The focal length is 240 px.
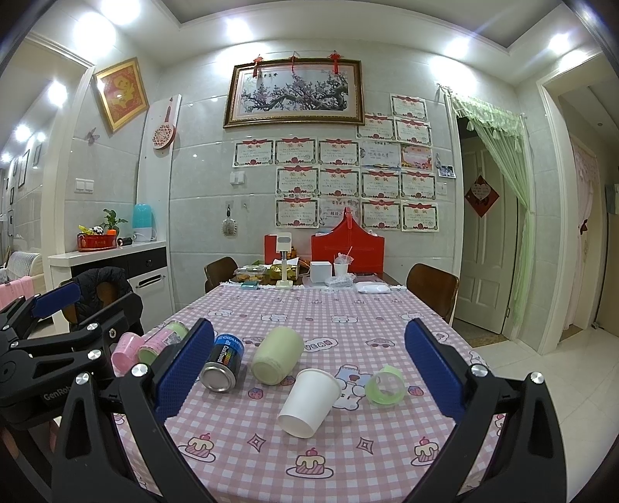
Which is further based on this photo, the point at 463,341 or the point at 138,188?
the point at 138,188

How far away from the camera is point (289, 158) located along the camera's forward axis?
1.48m

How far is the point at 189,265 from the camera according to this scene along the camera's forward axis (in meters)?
1.60

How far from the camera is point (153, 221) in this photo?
1.54m

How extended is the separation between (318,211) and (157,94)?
70.87 inches

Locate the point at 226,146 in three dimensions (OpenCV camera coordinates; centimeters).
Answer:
(-56.9, -74.7, 148.5)

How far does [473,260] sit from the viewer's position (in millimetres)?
2069

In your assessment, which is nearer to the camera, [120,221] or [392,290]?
[392,290]

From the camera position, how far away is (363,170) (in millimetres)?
1461

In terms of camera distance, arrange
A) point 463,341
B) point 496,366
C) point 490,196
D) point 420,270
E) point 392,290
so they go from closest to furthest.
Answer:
point 463,341
point 392,290
point 420,270
point 496,366
point 490,196

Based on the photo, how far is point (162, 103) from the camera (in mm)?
1428

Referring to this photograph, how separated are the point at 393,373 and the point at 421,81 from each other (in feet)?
6.47

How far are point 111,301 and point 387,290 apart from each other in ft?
4.24

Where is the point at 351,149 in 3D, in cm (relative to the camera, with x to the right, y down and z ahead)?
(28.7, -68.0, 144.7)

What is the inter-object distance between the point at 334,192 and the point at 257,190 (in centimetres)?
50.6

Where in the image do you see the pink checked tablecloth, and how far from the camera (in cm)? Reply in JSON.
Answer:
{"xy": [348, 320], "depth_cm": 67.3}

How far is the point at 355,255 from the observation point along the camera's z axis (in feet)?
4.32

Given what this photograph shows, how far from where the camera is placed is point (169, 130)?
4.607 ft
